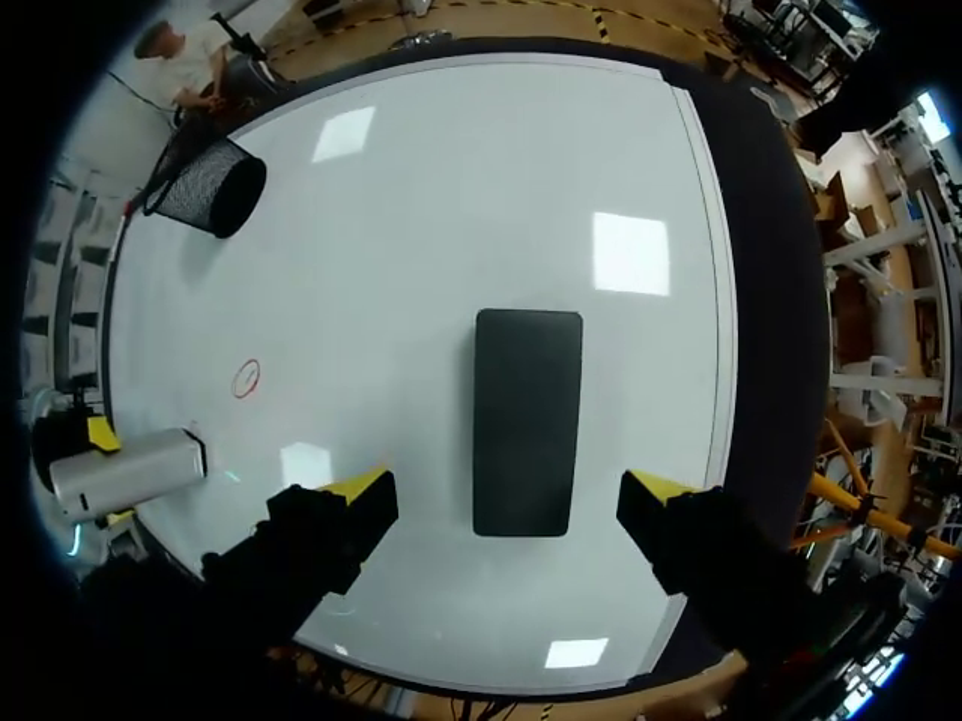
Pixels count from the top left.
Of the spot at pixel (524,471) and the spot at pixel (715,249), the spot at pixel (524,471) is higher.
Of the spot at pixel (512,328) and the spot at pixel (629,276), the spot at pixel (629,276) is lower.
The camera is 7 inches above the tabletop.
